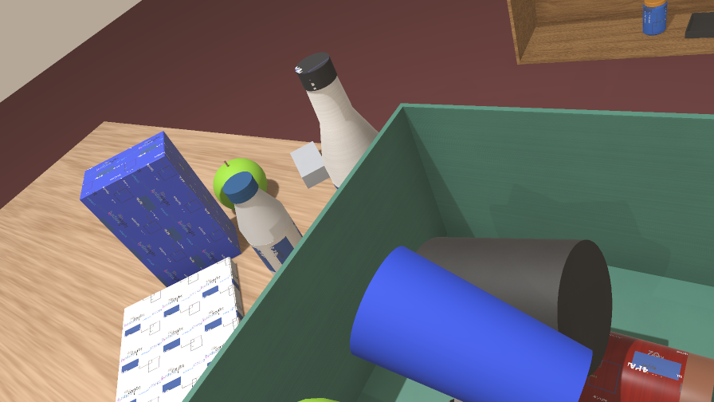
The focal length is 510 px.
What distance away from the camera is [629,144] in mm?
347

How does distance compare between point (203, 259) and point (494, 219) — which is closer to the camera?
point (494, 219)

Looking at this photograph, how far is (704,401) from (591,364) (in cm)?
6.7

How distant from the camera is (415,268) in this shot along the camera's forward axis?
0.882ft

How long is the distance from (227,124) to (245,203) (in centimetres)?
200.8

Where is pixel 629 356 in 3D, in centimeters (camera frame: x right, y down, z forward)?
(17.6, 10.0, 32.7)

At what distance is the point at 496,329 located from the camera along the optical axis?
0.807 feet

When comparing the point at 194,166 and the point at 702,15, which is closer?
the point at 194,166

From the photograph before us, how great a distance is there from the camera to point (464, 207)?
49.1cm

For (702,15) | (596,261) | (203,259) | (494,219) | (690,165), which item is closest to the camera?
(596,261)

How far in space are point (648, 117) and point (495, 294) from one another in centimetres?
15.3

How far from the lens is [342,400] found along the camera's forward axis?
16.61 inches

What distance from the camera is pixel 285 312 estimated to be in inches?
13.75

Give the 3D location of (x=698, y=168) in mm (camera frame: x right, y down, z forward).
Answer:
(225, -21, 334)

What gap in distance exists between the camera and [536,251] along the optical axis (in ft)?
0.98

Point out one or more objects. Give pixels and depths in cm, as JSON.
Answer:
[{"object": "cup", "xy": [462, 337], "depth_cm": 24.6}, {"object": "block", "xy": [310, 164], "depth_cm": 68.6}, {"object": "bottle", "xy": [262, 220], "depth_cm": 47.6}, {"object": "box", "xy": [160, 210], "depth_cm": 56.6}]

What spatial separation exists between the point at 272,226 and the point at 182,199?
14.7cm

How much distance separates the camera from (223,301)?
566 millimetres
